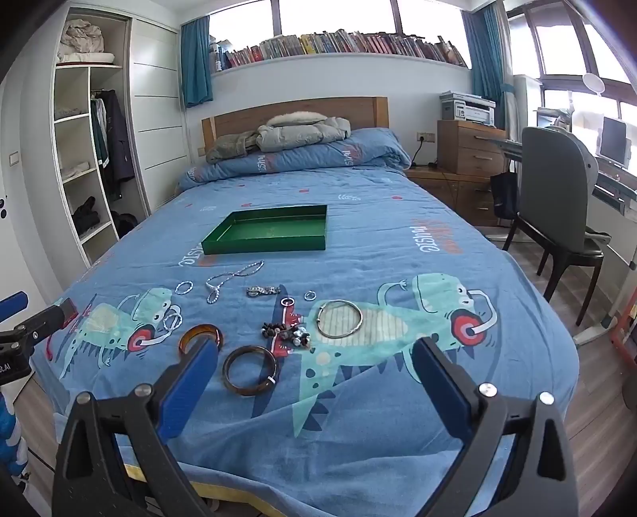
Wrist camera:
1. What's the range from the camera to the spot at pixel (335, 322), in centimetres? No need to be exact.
36 centimetres
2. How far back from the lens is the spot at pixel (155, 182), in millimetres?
1486 millimetres
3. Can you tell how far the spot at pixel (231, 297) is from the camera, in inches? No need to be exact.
16 inches
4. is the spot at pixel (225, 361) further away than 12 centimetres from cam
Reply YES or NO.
YES
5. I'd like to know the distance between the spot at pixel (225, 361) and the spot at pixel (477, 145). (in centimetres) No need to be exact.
201 centimetres
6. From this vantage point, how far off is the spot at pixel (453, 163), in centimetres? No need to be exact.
155 centimetres
